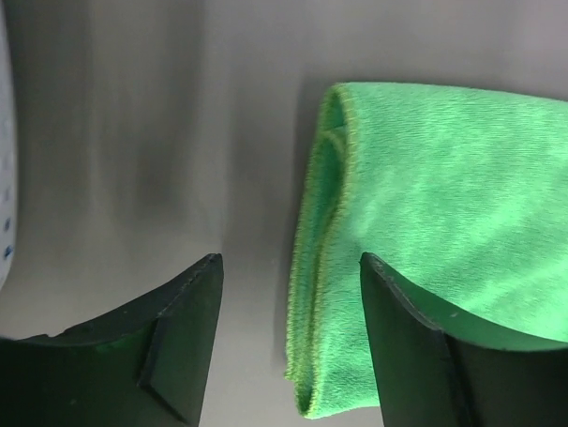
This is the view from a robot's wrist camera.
With the spot at 110,49 as zero, what's the depth of the spot at 494,143? Answer: 20 millimeters
Please report the distance between the lens and the spot at 112,92. Answer: 137 millimeters
For this image, determine the depth of the spot at 31,362. Answer: 46 millimeters
Tell which is farther away: the spot at 92,324 or the spot at 20,54. Answer: the spot at 20,54
